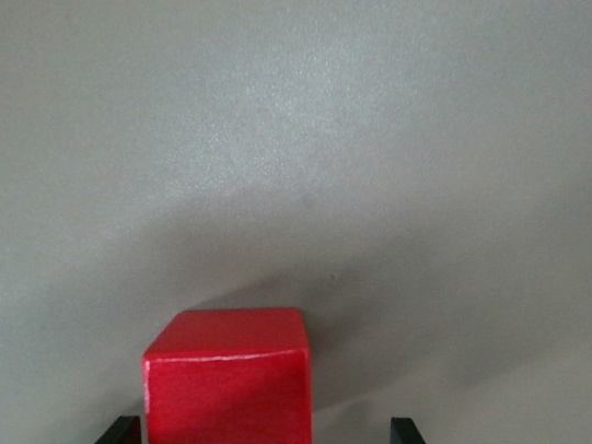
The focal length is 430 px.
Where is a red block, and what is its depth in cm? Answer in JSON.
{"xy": [228, 399], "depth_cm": 11.9}
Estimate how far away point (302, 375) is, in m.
0.120
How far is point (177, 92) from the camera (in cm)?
15.1
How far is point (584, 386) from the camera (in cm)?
17.7
